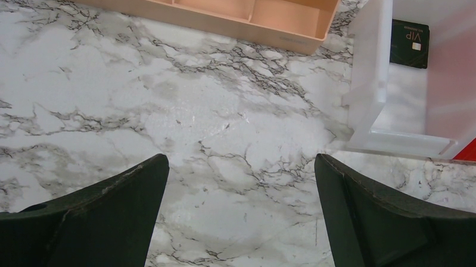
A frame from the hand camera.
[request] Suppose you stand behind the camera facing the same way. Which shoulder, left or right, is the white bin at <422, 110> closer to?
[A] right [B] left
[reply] [A] right
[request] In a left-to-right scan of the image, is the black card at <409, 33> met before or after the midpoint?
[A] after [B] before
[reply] [A] after
